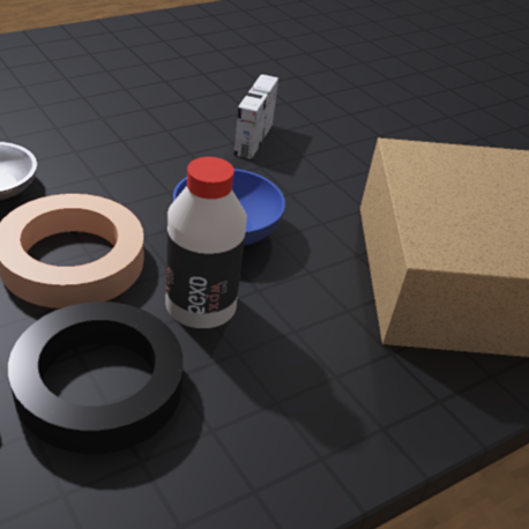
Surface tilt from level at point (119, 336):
90°
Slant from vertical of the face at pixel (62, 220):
0°
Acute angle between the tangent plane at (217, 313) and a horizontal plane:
89°
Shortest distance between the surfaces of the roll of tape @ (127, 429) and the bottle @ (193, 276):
2.6 centimetres
